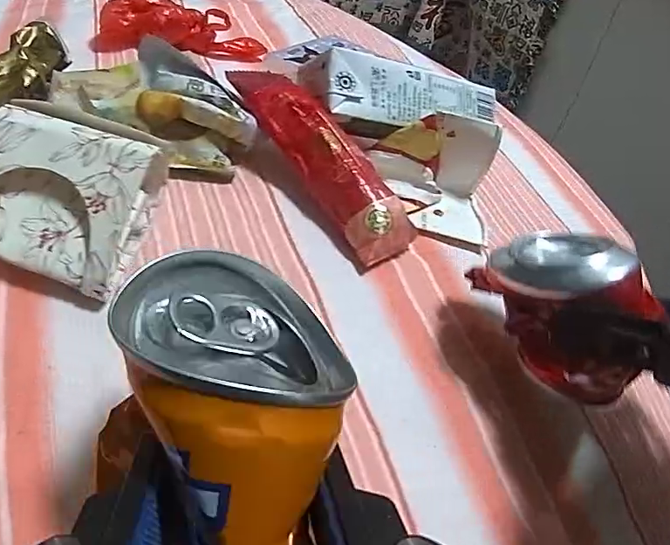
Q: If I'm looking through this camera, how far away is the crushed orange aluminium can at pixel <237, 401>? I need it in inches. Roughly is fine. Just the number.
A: 3
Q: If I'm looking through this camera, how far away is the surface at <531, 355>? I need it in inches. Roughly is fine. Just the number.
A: 8
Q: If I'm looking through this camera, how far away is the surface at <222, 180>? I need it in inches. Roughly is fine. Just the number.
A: 10
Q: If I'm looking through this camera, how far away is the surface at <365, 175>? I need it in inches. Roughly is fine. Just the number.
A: 10
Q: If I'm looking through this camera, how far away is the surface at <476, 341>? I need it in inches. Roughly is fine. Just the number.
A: 10
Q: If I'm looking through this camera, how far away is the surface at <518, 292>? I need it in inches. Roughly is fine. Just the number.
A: 8
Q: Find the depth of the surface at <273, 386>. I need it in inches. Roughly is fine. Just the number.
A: 3
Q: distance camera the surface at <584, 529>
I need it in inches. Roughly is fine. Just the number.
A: 7
